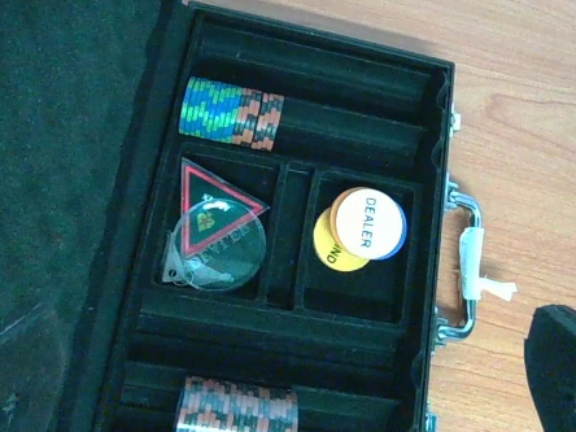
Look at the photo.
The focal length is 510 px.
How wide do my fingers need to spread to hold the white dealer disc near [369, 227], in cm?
5.0
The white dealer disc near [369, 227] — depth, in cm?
34.8
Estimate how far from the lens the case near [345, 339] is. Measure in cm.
34.3
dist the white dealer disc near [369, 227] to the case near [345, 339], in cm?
7.7
